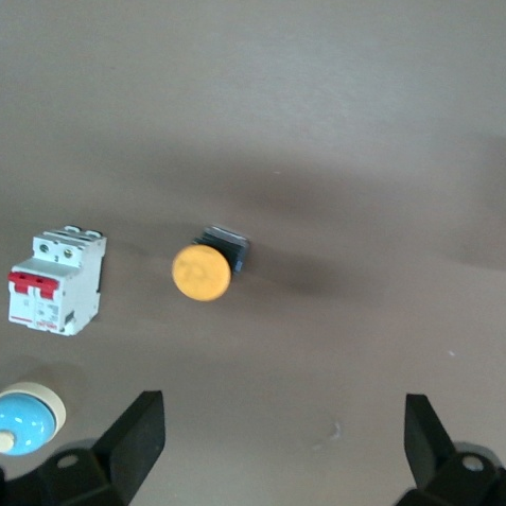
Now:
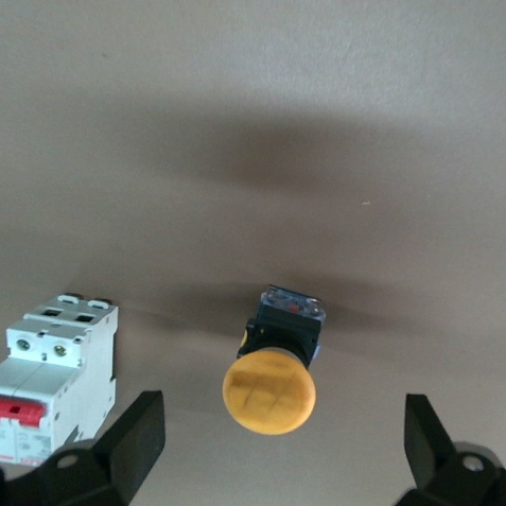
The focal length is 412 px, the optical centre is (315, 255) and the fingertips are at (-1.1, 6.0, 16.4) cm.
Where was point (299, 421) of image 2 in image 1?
[219, 290]
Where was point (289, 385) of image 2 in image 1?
[213, 266]
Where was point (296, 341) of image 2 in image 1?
[224, 251]
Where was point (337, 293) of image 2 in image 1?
[259, 234]
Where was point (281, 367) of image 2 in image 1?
[209, 254]
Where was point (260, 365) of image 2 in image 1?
[196, 252]
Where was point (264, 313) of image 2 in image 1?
[205, 237]
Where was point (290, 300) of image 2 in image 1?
[224, 234]
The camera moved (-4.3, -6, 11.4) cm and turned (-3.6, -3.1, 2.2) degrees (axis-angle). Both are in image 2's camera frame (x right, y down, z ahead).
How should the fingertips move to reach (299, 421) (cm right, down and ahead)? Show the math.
Same point in image 1: (219, 290)
Lens distortion: small
With the camera's turn undone = (219, 290) rotated by (3.6, 3.1, -2.2) degrees = (243, 267)
Disparity in y = 267 - 421 = -154 px
Pixels from centre = 267 - 255 = 12 px
Depth = (focal length * move down - pixels from centre * move ahead) / disparity = (412 * (-6) - 12 * 11.4) / (-154) = (-2472 - 136.8) / (-154) = -2608.8 / (-154) = 16.9 cm
Right of the camera = (x - centre x) * depth / focal length = (299 - 315) * 16.9 / 412 = -0.7 cm
Down from the camera = (y - centre y) * depth / focal length = (421 - 255) * 16.9 / 412 = 6.8 cm
From the fingertips = (right, down, depth) - fingertips = (-0.7, 6.8, 16.9) - (-1.1, 6.0, 16.4) = (0.4, 0.8, 0.5) cm
Between the fingers? yes
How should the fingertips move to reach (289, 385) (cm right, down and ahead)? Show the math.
Same point in image 1: (213, 266)
Lens distortion: small
With the camera's turn undone = (213, 266) rotated by (3.6, 3.1, -2.2) degrees = (236, 244)
Disparity in y = 244 - 385 = -141 px
Pixels from centre = 244 - 255 = -11 px
Depth = (focal length * move down - pixels from centre * move ahead) / disparity = (412 * (-6) - (-11) * 11.4) / (-141) = (-2472 - (-125.4)) / (-141) = -2346.6 / (-141) = 16.6 cm
Right of the camera = (x - centre x) * depth / focal length = (289 - 315) * 16.6 / 412 = -1.0 cm
Down from the camera = (y - centre y) * depth / focal length = (385 - 255) * 16.6 / 412 = 5.2 cm
From the fingertips = (right, down, depth) - fingertips = (-1.0, 5.2, 16.6) - (-1.1, 6.0, 16.4) = (0.1, -0.8, 0.2) cm
Between the fingers? yes
